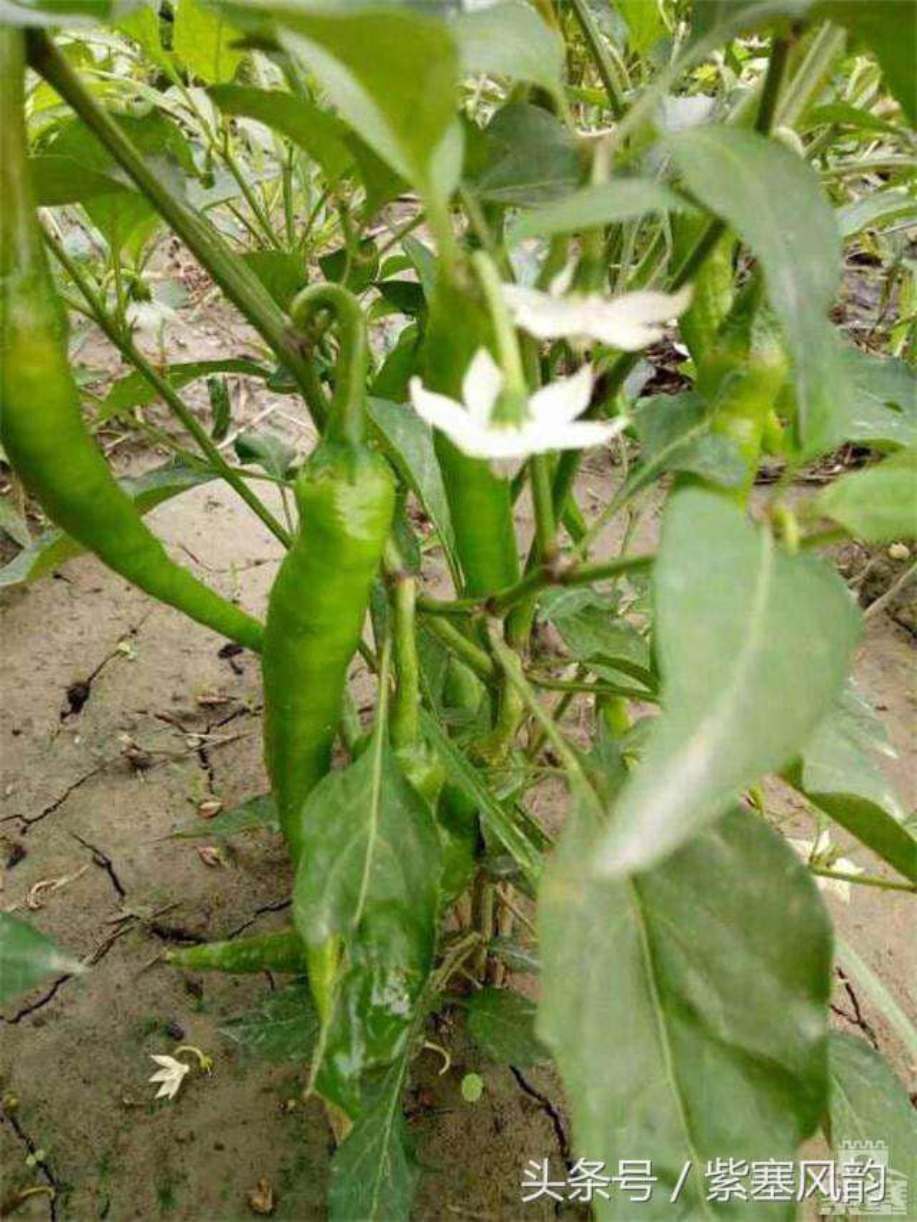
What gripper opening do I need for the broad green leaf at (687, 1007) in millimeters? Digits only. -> 49
